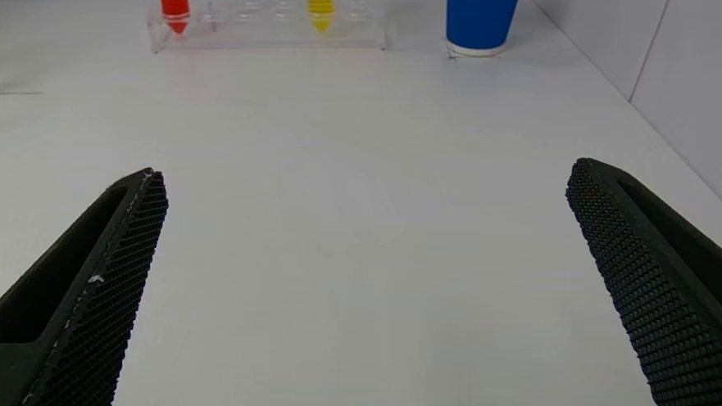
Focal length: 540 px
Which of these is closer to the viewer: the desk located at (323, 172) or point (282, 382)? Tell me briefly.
Point (282, 382), it seems.
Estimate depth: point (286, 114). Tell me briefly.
Looks like 16.8 inches.
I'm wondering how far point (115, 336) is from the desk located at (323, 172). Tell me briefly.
Just about 10.9 inches.
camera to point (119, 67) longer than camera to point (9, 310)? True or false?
true
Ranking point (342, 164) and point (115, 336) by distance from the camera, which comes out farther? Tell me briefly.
Point (342, 164) is further.
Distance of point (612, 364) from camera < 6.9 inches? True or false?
false
